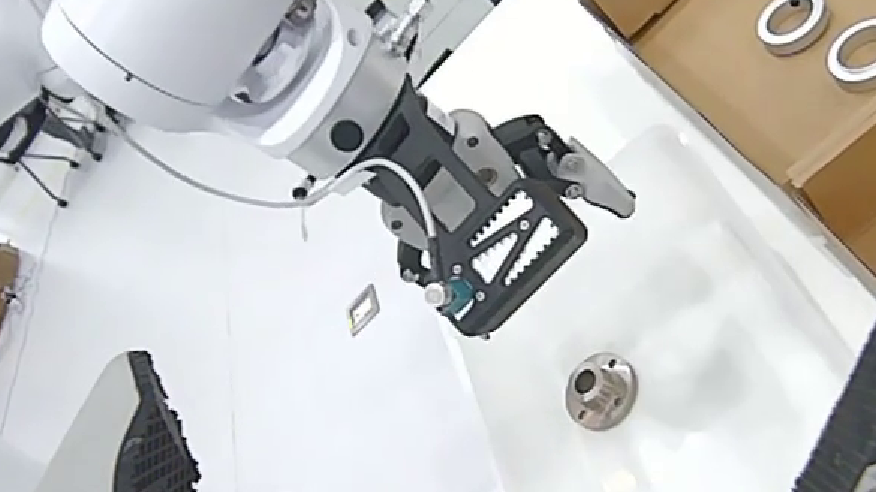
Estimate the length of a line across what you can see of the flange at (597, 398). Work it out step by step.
Real size ≈ 5.3 cm
Opposite edges: (584, 426), (618, 358)
Size in the image = √((618 - 584)² + (426 - 358)²) = 76 px
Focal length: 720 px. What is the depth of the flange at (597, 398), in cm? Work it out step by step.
Depth = focal length × real size / size in the image = 720 × 5.3 / 76 = 50.2 cm
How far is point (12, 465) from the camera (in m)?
0.43
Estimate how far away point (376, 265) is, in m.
2.42
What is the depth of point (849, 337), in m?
0.41
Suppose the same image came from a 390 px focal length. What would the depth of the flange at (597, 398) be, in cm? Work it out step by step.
Depth = focal length × real size / size in the image = 390 × 5.3 / 76 = 27.2 cm
